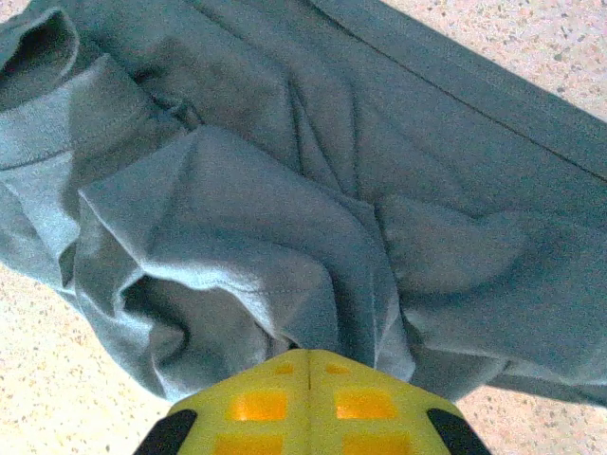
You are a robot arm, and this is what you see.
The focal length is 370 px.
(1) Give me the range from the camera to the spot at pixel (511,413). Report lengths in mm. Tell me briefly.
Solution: Seen from the camera, the spot at pixel (511,413) lies at a depth of 200 mm.
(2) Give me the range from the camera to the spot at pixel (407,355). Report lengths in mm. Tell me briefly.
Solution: Seen from the camera, the spot at pixel (407,355) lies at a depth of 187 mm.
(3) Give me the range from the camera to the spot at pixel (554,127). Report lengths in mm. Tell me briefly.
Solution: Seen from the camera, the spot at pixel (554,127) lies at a depth of 195 mm.
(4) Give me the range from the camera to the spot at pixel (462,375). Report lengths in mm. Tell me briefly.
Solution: Seen from the camera, the spot at pixel (462,375) lies at a depth of 183 mm.
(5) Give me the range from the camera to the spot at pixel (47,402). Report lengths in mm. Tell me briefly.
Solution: Seen from the camera, the spot at pixel (47,402) lies at a depth of 264 mm.
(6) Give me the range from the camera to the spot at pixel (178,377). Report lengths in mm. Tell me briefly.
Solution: Seen from the camera, the spot at pixel (178,377) lies at a depth of 174 mm.
